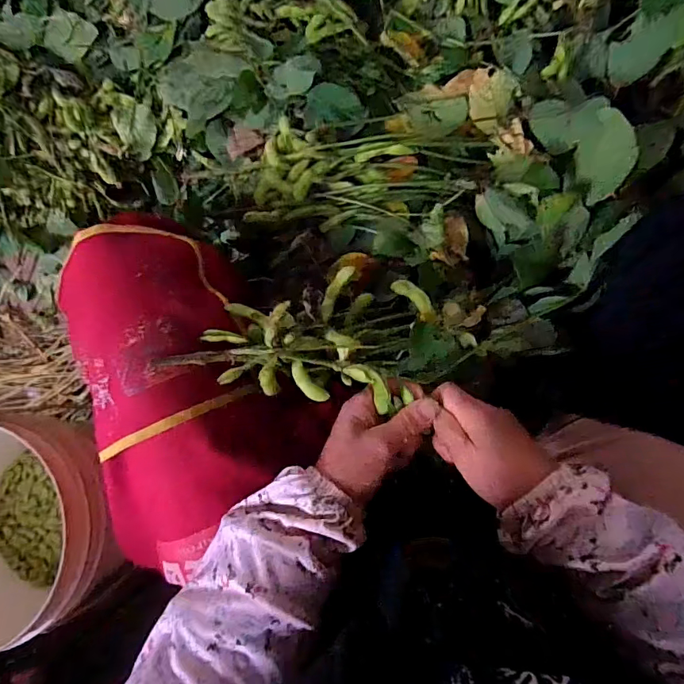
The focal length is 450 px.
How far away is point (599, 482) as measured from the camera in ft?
0.900

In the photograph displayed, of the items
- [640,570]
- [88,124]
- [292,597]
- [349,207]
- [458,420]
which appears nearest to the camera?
[640,570]

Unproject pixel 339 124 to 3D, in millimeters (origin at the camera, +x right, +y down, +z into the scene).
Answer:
(-3, -238, 492)

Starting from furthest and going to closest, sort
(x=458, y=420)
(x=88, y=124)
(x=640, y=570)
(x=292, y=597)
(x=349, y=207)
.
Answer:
(x=88, y=124) → (x=349, y=207) → (x=458, y=420) → (x=292, y=597) → (x=640, y=570)

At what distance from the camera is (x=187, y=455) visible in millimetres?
342

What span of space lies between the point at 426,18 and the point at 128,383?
20.71 inches

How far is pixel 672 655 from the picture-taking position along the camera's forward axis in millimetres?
237

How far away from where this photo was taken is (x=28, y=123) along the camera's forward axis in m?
0.553

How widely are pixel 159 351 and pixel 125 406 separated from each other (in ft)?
0.159

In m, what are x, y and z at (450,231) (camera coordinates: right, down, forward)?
(0.115, -0.117, 0.475)

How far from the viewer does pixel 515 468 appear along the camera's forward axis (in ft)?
0.934

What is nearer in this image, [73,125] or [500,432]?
[500,432]

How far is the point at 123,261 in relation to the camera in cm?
33.8

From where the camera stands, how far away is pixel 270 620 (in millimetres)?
277

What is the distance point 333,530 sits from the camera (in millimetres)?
295

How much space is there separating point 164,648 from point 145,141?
0.560 m

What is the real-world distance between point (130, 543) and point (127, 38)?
0.607 m

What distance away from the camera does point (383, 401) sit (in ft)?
1.123

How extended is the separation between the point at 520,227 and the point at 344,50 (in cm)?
29.1

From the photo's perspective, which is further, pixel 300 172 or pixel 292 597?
pixel 300 172

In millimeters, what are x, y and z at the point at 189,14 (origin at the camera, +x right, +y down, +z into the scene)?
(-191, -409, 560)

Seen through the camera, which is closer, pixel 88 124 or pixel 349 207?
pixel 349 207

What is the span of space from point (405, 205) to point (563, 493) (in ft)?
1.022
